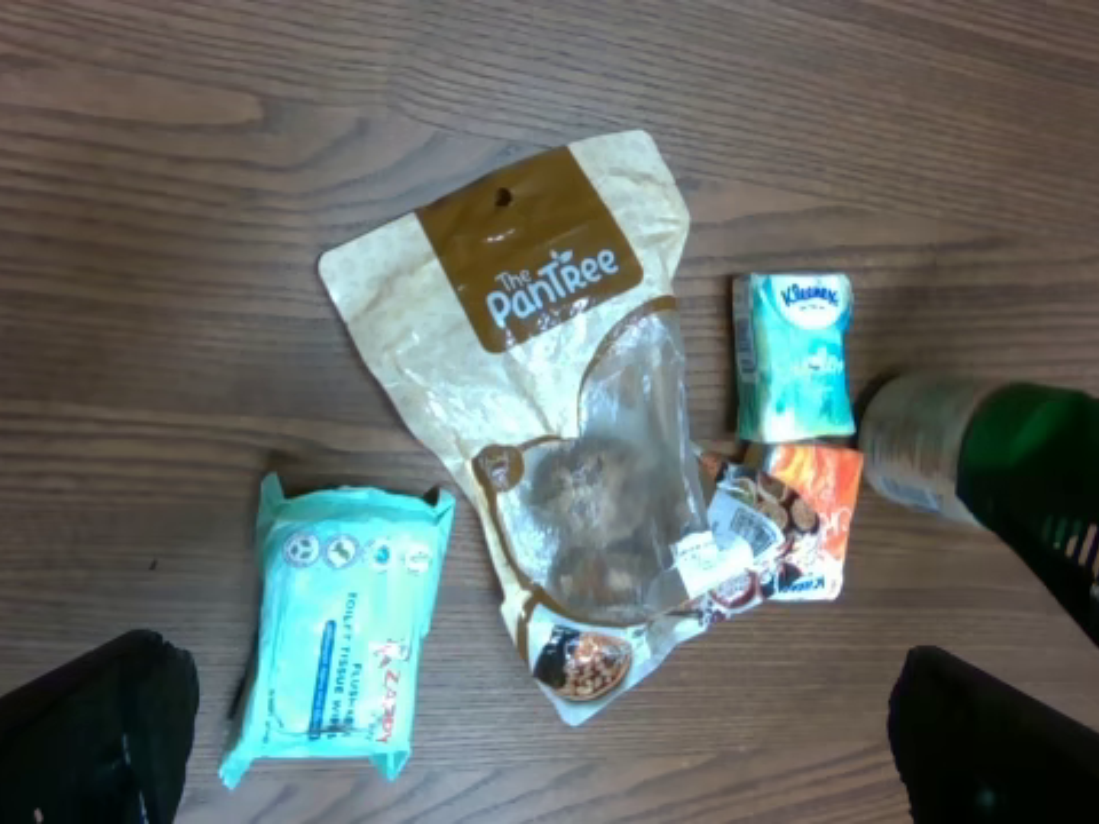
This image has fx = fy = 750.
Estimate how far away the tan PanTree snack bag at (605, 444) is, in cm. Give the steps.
Actual size ≈ 19.3 cm
Edge pixels: (474, 182), (685, 604)
Size in pixels = √((685 - 474)² + (604 - 182)²) = 472 px
Depth = focal length × actual size / size in pixels = 750 × 19.3 / 472 = 30.7 cm
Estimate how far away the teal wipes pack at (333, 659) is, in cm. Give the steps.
Actual size ≈ 10.8 cm
Edge pixels: (320, 755), (359, 488)
Size in pixels = √((359 - 320)² + (755 - 488)²) = 270 px
Depth = focal length × actual size / size in pixels = 750 × 10.8 / 270 = 30.0 cm
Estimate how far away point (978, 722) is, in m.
0.08
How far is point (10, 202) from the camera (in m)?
0.26
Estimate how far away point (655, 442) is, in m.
0.31
